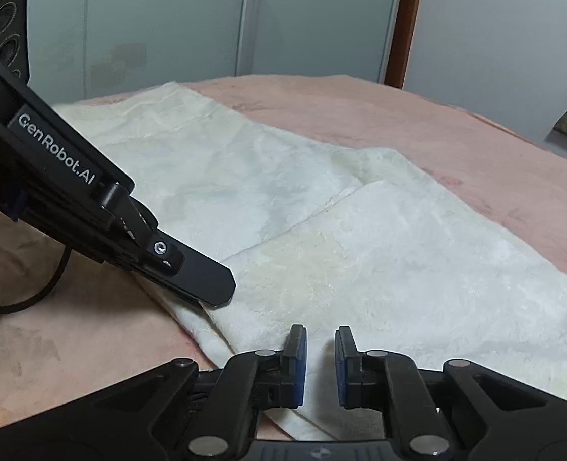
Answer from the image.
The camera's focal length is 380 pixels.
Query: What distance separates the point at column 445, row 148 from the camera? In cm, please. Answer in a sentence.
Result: The z-distance from the camera to the point at column 445, row 148 is 47.3 cm.
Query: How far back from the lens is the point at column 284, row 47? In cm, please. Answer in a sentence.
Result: The camera is separated from the point at column 284, row 47 by 116.0 cm.
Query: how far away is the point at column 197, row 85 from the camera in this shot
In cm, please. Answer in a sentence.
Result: In camera coordinates, the point at column 197, row 85 has a depth of 55.9 cm.
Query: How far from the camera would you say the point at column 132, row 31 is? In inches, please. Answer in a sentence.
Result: Measured from the camera, the point at column 132, row 31 is 31.2 in away.
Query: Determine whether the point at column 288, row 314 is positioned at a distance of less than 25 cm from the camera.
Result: Yes
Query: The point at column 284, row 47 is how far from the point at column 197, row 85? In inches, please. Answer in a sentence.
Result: The straight-line distance between the point at column 197, row 85 and the point at column 284, row 47 is 28.5 in.
